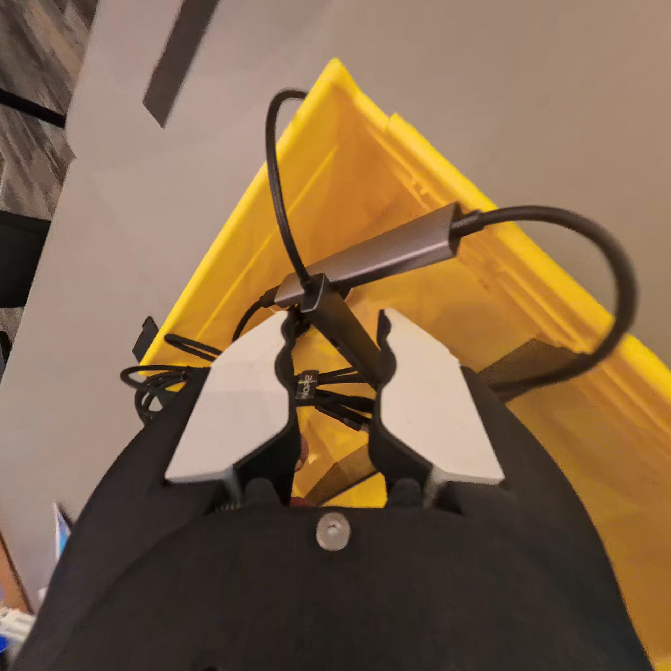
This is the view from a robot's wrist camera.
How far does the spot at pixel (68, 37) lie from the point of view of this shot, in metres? 1.531 m
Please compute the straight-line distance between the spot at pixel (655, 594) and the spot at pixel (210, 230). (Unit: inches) 16.4 in
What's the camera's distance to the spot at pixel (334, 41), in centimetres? 20.8 cm
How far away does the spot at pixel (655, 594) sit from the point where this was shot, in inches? 6.0 in
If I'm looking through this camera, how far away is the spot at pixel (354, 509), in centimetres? 5.2 cm
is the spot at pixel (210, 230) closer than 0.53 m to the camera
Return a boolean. true
